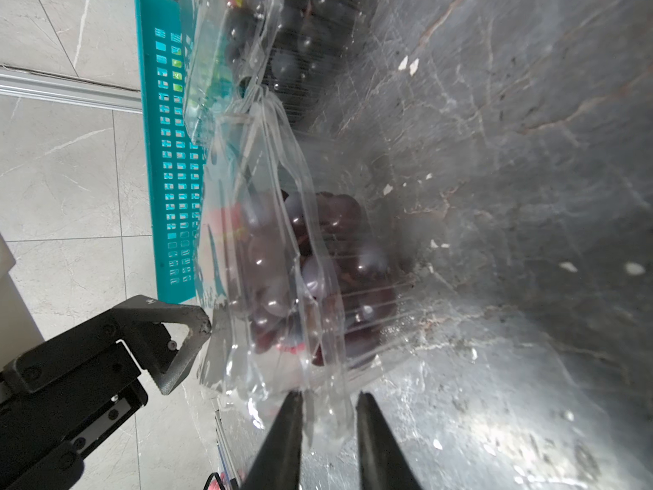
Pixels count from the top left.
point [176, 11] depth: 27.8 cm
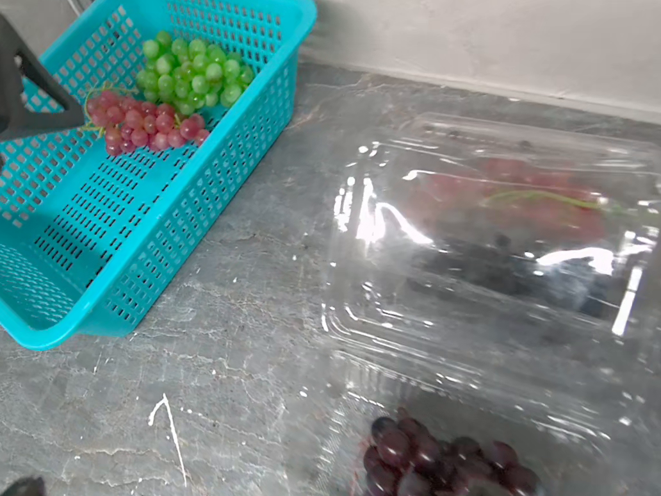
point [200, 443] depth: 32.3 cm
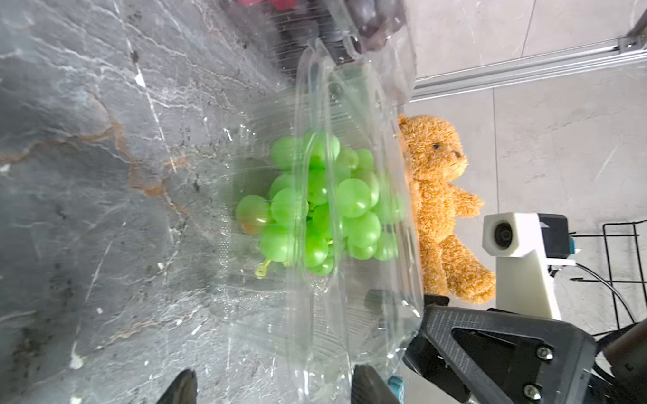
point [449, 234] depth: 56.7 cm
